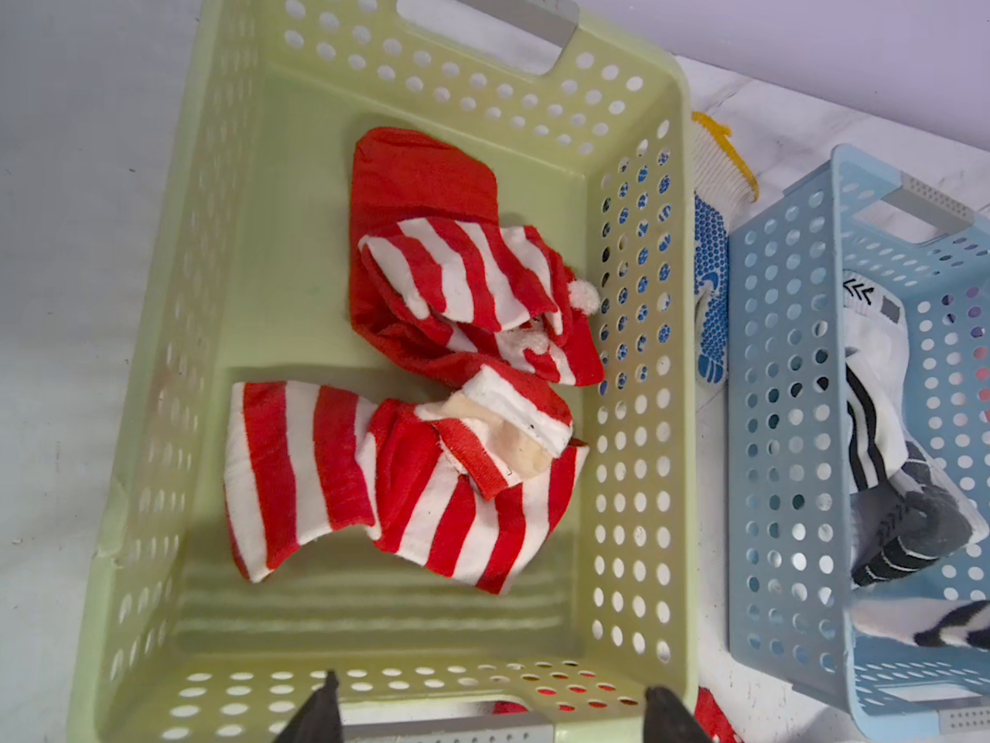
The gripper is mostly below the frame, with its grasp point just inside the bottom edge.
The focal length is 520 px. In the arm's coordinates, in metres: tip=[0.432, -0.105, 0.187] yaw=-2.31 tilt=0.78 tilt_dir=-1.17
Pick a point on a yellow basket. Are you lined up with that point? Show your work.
Yellow basket: at (205, 652)
Where the gripper would land if lowered vertically: (365, 615)
Offset right in the picture ≈ -0.066 m
Offset up in the picture ≈ -0.011 m
Picture right, in the arm's axes = (cos(yaw), sin(yaw)) = (cos(-2.31), sin(-2.31)) = (-0.674, -0.739)
Picture up, in the arm's axes = (-sin(yaw), cos(yaw)) = (0.739, -0.674)
Move = offset right · picture right + offset up · picture up = -0.066 · (-0.674, -0.739) + (-0.011) · (0.739, -0.674) = (0.036, 0.056) m
Goal = tip + move = (0.432, -0.105) + (0.036, 0.056) = (0.468, -0.049) m
Distance to move = √(0.036² + 0.056²) = 0.067 m
Lined up (within 0.02 m)? 0.067 ≥ 0.02, so no
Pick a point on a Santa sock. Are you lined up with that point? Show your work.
Santa sock: at (334, 462)
Where the gripper would land if lowered vertically: (365, 615)
Offset right in the picture ≈ -0.023 m
Offset up in the picture ≈ 0.059 m
Picture right, in the arm's axes = (cos(yaw), sin(yaw)) = (cos(-2.31), sin(-2.31)) = (-0.674, -0.739)
Picture up, in the arm's axes = (-sin(yaw), cos(yaw)) = (0.739, -0.674)
Move = offset right · picture right + offset up · picture up = -0.023 · (-0.674, -0.739) + 0.059 · (0.739, -0.674) = (0.059, -0.023) m
Goal = tip + move = (0.432, -0.105) + (0.059, -0.023) = (0.491, -0.128) m
Distance to move = √(0.059² + (-0.023)²) = 0.063 m
Lined up (within 0.02 m)? 0.063 ≥ 0.02, so no
